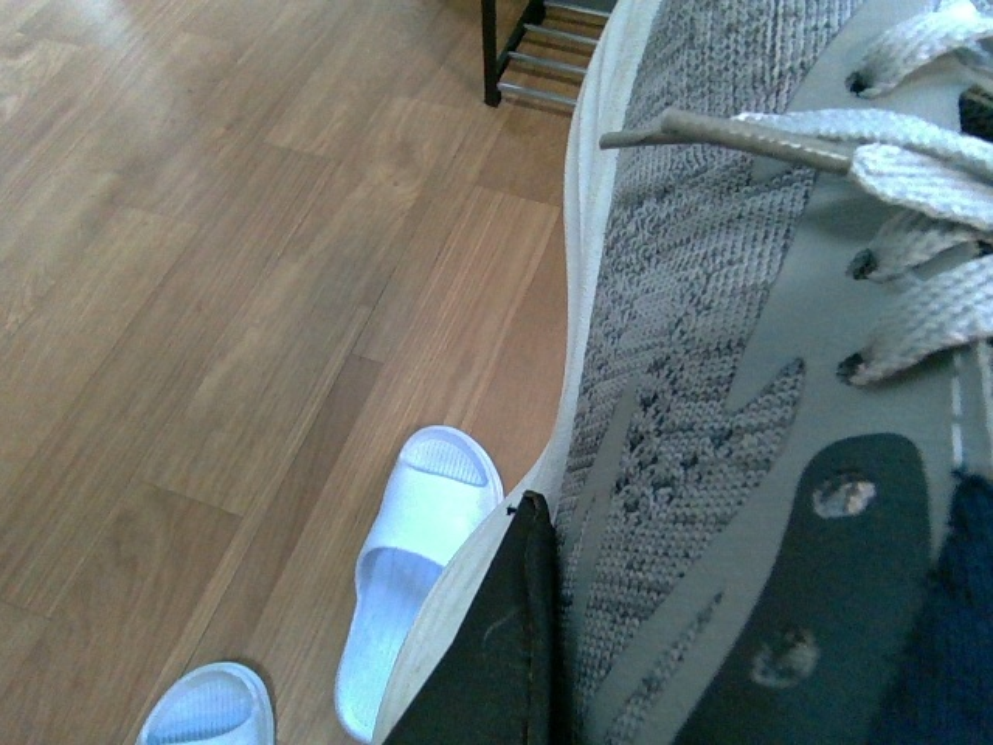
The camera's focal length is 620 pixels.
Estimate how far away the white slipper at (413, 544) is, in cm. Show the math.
Actual size ≈ 21.2 cm
Endpoints: (335, 688), (471, 439)
Apparent size = √((471 - 335)² + (688 - 439)²) = 284 px
Depth = focal length × actual size / apparent size = 620 × 21.2 / 284 = 46.3 cm
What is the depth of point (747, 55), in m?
0.095
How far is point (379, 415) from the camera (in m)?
0.562
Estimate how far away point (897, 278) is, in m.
0.064
